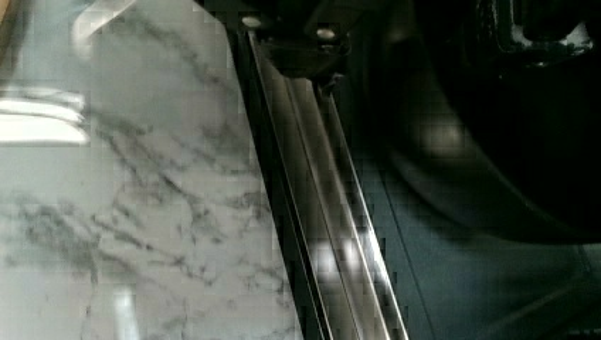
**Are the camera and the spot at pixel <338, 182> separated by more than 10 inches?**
No

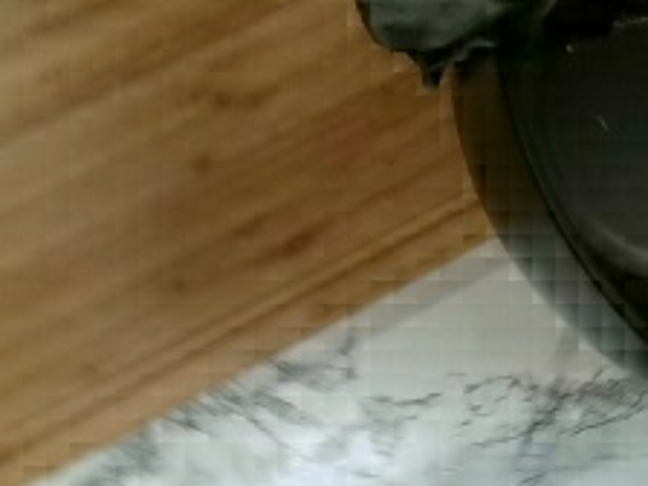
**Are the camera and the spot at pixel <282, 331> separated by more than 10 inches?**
Yes

